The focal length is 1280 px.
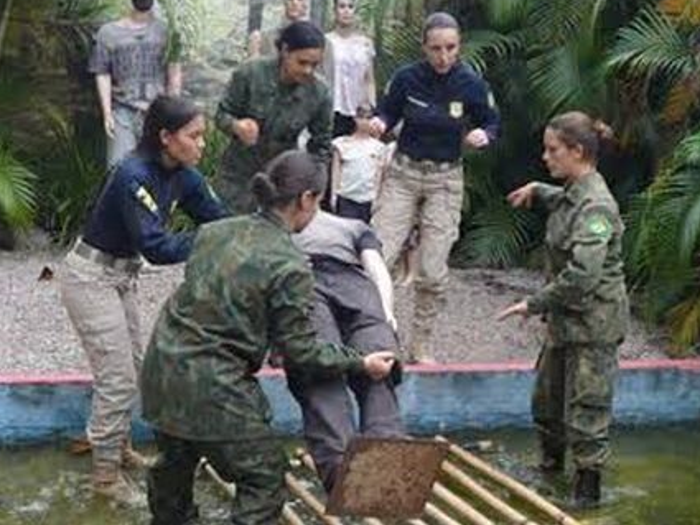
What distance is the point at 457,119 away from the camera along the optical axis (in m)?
6.40

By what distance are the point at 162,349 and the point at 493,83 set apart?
5.59 m

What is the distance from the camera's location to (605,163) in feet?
29.4

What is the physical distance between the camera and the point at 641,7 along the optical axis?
8.23 metres

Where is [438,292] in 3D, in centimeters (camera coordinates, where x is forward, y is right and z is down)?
(659, 46, 15)

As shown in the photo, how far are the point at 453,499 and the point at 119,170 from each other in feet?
6.00

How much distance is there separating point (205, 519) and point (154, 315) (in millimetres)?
2444

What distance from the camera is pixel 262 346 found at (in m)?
4.12

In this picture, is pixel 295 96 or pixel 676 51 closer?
pixel 295 96

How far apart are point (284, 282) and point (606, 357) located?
1.66 metres

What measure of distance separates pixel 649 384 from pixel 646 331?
1113 mm

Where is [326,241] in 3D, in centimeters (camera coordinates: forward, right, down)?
(450, -8, -7)

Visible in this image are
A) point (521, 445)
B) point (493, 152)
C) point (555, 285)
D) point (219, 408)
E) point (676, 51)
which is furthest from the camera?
point (493, 152)

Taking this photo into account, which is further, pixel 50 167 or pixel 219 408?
pixel 50 167

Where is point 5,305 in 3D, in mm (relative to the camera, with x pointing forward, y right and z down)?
(7468, -1995, 249)

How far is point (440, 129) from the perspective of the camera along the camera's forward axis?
640 cm

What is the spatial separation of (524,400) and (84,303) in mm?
2406

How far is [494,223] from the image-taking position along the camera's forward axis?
364 inches

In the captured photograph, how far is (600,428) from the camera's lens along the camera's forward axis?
202 inches

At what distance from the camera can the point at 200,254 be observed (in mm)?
4140

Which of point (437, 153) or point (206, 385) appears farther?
point (437, 153)

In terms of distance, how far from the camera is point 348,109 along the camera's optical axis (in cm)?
786

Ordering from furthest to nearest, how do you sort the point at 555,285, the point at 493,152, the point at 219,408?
1. the point at 493,152
2. the point at 555,285
3. the point at 219,408
